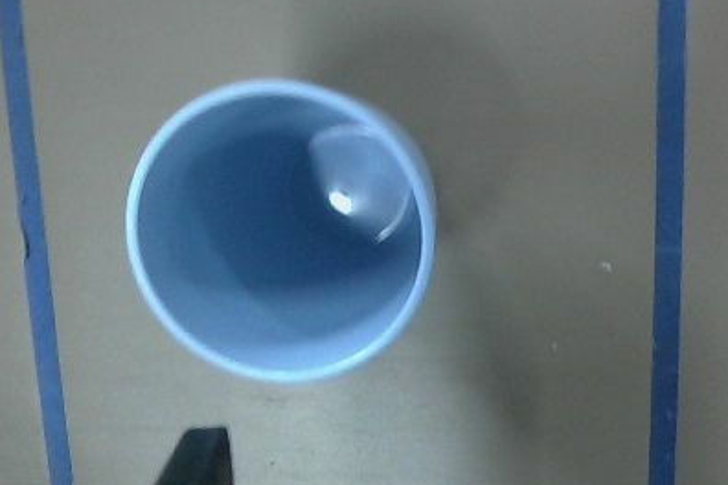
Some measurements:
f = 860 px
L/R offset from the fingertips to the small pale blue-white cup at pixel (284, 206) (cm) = 7 to the left
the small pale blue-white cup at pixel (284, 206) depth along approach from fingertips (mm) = 160
